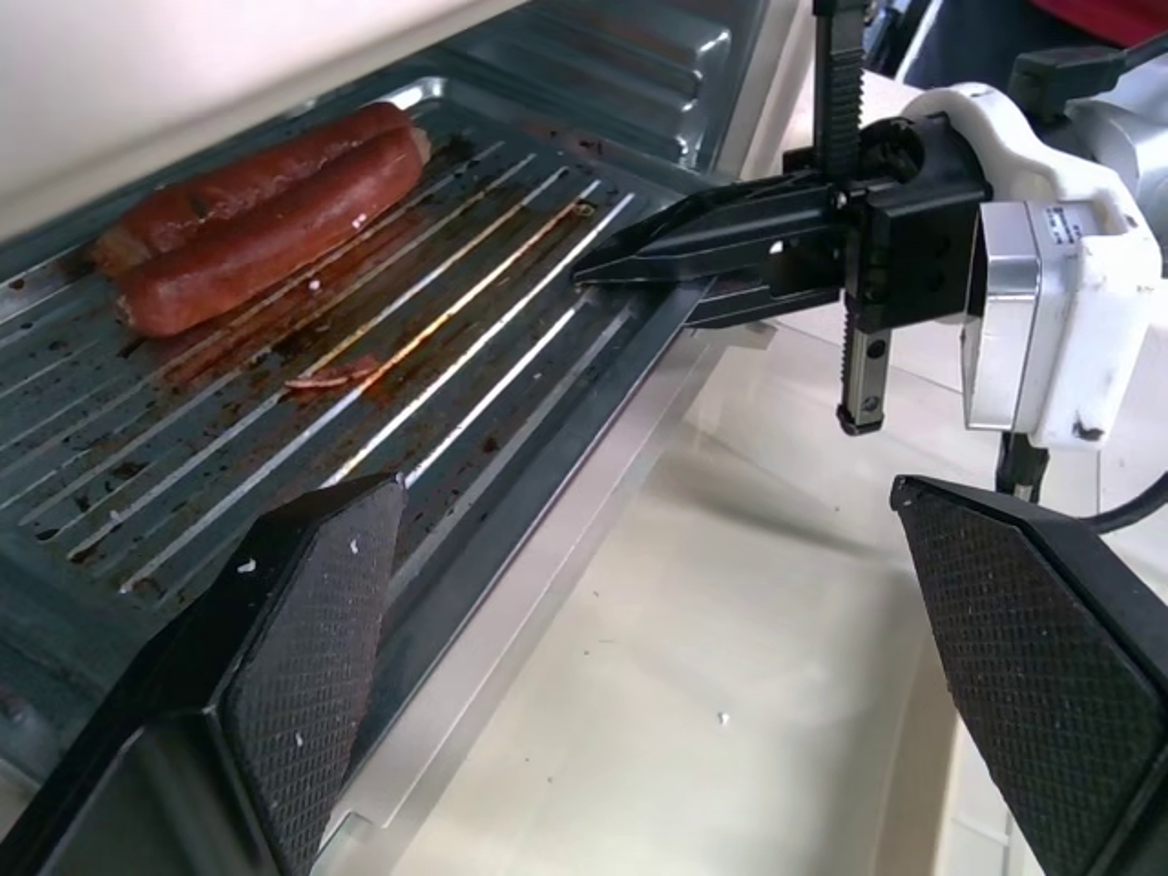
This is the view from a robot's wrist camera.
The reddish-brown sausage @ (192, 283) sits seventeen centimetres from the camera.
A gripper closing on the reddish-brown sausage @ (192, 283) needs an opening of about two centimetres.
